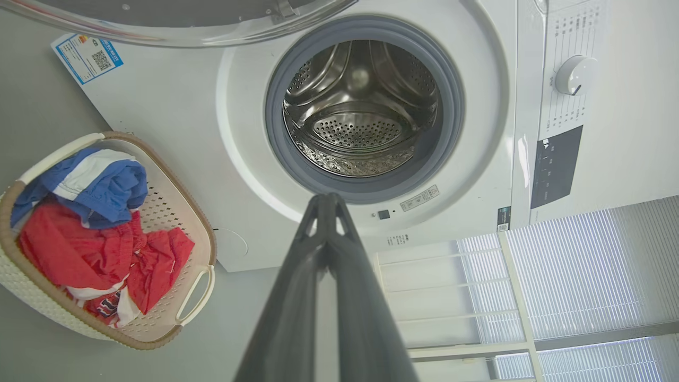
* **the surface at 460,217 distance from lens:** 53.2 centimetres
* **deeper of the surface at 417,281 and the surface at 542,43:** The surface at 417,281
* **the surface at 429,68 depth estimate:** 40.4 centimetres
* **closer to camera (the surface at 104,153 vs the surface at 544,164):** The surface at 104,153
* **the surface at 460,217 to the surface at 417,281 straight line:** 183.4 centimetres
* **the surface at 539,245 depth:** 193.7 centimetres
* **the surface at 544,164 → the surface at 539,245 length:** 195.0 centimetres
